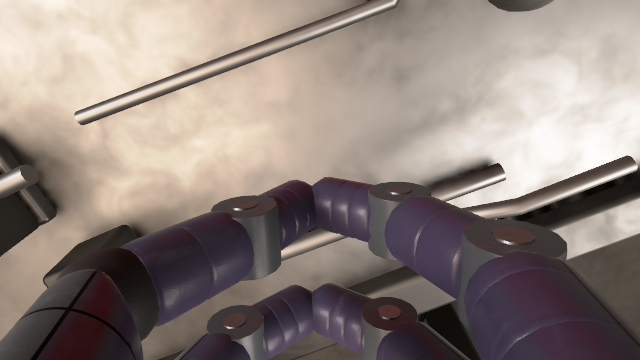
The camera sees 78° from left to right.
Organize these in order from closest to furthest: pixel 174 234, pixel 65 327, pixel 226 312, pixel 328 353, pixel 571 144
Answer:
1. pixel 65 327
2. pixel 174 234
3. pixel 226 312
4. pixel 571 144
5. pixel 328 353

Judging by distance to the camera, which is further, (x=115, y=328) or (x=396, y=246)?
(x=396, y=246)

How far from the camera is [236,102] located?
43.4cm

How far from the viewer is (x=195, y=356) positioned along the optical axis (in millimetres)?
118

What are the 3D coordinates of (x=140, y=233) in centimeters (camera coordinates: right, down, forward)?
(-22.1, 6.6, 48.8)

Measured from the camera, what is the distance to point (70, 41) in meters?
0.405

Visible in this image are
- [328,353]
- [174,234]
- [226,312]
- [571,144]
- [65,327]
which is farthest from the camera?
[328,353]

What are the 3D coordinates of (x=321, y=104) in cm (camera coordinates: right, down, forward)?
(0.2, -8.4, 43.8)

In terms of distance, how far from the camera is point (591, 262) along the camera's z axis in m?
1.550

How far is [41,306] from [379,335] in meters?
0.095

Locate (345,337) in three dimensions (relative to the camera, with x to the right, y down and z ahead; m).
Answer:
(0.009, 0.055, 0.139)

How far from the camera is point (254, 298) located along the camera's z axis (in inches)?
20.81

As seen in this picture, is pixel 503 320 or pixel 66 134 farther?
pixel 66 134

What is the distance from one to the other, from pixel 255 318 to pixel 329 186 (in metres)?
0.052

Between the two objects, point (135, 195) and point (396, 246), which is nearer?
point (396, 246)

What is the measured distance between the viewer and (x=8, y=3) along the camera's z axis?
39.1 cm

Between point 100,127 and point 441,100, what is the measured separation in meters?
0.380

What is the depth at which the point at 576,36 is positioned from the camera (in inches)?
16.58

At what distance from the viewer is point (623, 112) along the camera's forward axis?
0.453 m

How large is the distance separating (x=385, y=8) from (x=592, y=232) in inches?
14.02

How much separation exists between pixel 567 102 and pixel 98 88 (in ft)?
1.698

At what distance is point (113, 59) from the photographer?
413 millimetres
